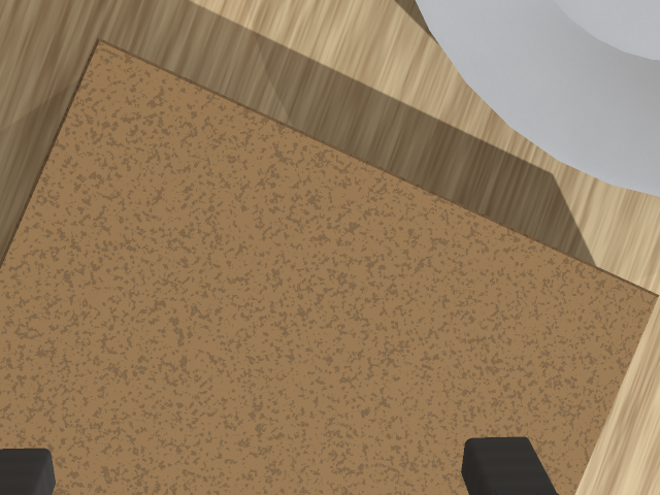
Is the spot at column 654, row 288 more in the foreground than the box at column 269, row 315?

no

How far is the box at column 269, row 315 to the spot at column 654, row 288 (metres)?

0.116 metres

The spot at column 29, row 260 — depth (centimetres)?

15.7 centimetres

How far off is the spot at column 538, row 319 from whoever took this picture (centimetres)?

18.1 centimetres

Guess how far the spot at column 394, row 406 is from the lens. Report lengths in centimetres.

17.5 centimetres

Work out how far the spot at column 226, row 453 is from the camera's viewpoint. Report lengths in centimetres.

16.8 centimetres

